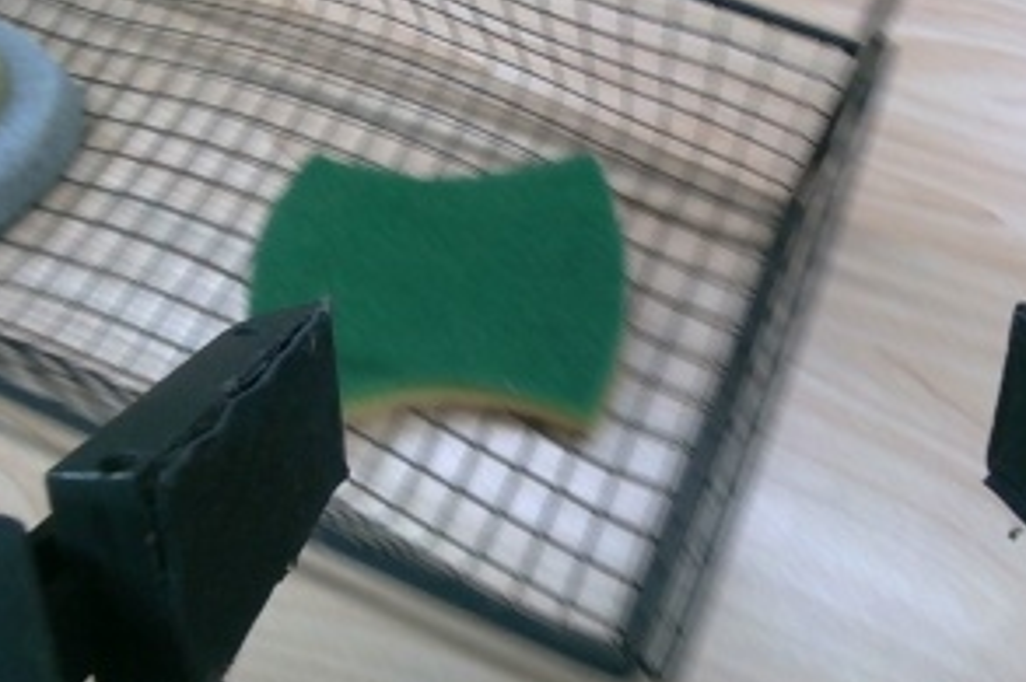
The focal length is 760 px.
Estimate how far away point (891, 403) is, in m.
0.215
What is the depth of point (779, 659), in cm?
18.9
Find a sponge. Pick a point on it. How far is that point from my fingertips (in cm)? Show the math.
Where the fingertips would meet: pixel (661, 330), depth ≈ 11.2 cm
Sponge: pixel (449, 288), depth ≈ 20.3 cm
Forward = object depth − fingertip depth = 20.3 − 11.2 = 9.1 cm
Right of the fingertips ≈ -4.9 cm
Down from the fingertips ≈ -0.6 cm
Distance = √(forward² + right² + down²) = √(9.1² + (-4.9)² + (-0.6)²) = 10.4 cm
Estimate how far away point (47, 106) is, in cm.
23.4
